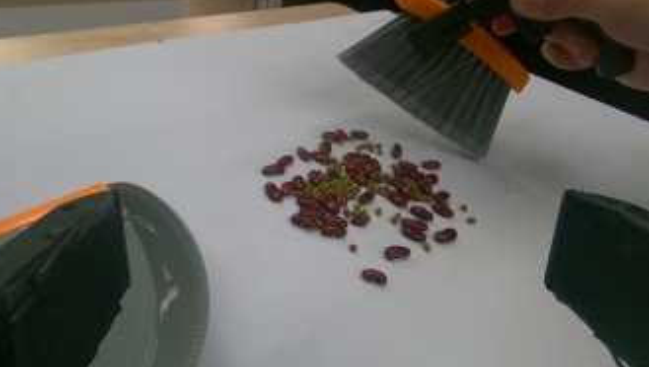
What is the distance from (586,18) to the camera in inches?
10.80

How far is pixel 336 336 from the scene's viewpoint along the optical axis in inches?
7.96

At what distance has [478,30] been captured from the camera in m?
0.318

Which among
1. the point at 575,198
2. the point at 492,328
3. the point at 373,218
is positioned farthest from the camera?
the point at 373,218

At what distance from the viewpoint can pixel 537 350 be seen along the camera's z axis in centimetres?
22.3

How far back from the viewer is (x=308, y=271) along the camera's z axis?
9.07 inches

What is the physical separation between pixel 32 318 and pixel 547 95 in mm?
576

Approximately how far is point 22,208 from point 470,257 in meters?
0.259

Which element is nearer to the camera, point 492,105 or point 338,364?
point 338,364

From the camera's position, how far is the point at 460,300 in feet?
0.780

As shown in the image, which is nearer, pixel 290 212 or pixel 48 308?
pixel 48 308

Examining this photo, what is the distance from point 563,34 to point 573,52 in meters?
0.016

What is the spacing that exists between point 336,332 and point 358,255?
0.055 m

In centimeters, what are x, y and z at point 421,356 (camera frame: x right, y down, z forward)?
(4.5, 8.2, 20.4)

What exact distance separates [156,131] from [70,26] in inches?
54.57

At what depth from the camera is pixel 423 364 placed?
7.91 inches

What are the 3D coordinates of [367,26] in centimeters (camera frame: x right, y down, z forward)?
(5.9, -21.9, 61.1)

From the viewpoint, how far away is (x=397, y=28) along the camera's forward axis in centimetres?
32.8

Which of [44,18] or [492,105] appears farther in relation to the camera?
[44,18]

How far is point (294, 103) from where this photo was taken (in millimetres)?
382

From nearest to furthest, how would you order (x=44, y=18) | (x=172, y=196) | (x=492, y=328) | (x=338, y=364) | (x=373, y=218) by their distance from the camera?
(x=338, y=364), (x=492, y=328), (x=172, y=196), (x=373, y=218), (x=44, y=18)

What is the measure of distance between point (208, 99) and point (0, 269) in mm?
315

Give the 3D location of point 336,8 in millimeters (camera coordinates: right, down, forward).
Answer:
(18, -285, 711)
